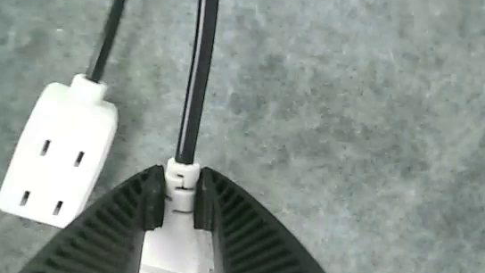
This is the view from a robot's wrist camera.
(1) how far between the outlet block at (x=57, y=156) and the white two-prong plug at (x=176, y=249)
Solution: 5.5 cm
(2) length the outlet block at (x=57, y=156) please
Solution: 5.6 cm
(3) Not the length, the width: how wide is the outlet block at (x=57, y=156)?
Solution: 3.2 cm
